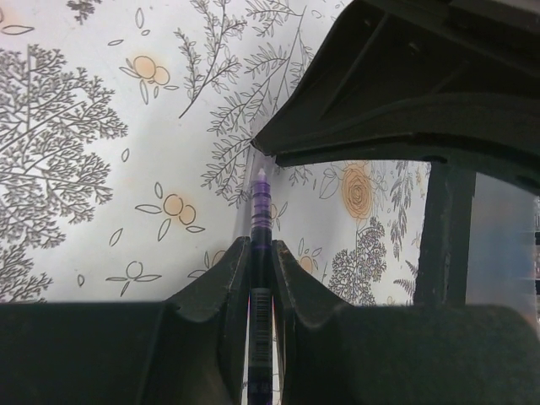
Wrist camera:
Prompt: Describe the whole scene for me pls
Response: Black gripper jaws at the bottom hold a thin, dark pen-like object with a purplish tip over a white surface printed with plants. A large black object with a beak-like end reaches in from the upper right, close to the tip. Some dark and greyish items are partly visible along the right edge.

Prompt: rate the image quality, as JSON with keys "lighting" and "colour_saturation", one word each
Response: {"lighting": "dim", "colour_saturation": "muted"}

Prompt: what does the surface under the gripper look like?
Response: It's a whitish surface printed with dark line drawings of leafy branches and small orange fruits or flowers.

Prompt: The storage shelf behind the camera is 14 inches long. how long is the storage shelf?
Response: The storage shelf is 14 inches long.

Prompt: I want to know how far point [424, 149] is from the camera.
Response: 13.0 cm

